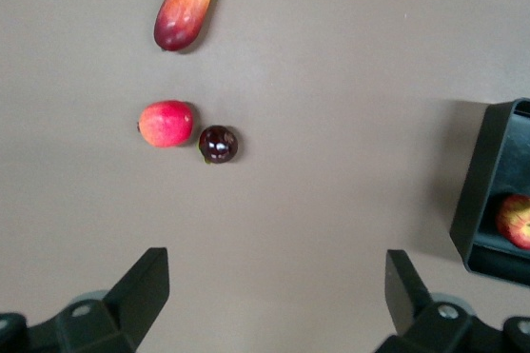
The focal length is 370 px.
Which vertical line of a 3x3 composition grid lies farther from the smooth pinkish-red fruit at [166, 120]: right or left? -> Right
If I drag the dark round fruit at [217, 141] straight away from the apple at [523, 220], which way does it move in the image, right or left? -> Left
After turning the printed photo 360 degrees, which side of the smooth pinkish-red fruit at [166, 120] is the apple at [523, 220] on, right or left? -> Right
